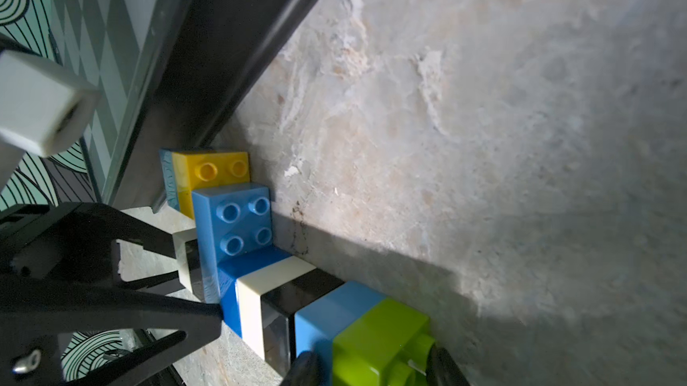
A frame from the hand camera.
Operator: aligned with the blue brick located at column 166, row 177 within 2 inches?
Robot: No.
Operator: Along the gripper's pointing direction, would the blue brick located at column 166, row 177 lie beyond a 5 inches advance?
Robot: No.
Operator: The distance from the gripper fingertips to the lime-green brick located at column 363, row 371 is what?
Robot: About 0.5 inches.
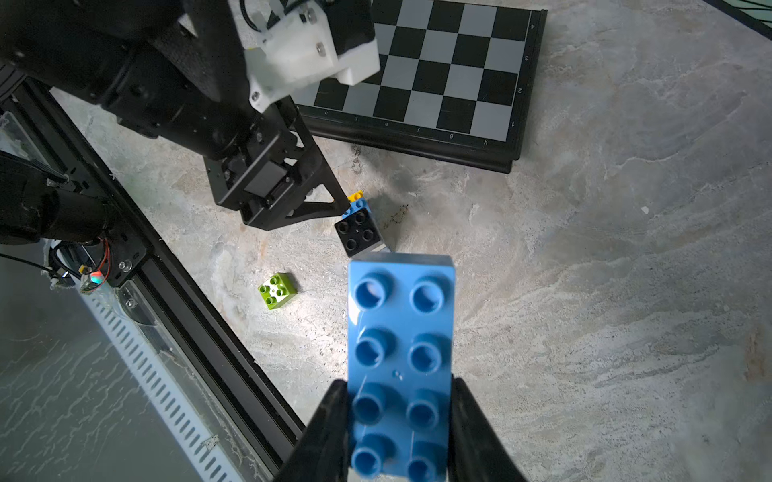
Operator: Along the gripper's pointing direction, would the black-and-grey chequered board located at column 452, row 74 lie beyond a 22 inches advance?
Robot: No.
Operator: The distance from the gripper fingertips to the long blue brick located at column 400, row 334 is what?
Robot: About 1.1 inches.
